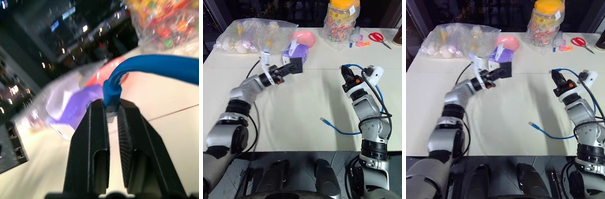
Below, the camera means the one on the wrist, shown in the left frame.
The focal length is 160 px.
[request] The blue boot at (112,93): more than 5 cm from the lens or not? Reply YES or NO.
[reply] YES.
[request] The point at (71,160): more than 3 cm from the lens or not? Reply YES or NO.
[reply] YES.
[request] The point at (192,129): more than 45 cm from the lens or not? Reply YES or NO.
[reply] NO.
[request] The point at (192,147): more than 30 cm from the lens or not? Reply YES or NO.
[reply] NO.
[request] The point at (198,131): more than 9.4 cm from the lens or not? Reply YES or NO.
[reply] YES.
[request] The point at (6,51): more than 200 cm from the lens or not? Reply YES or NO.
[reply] NO.
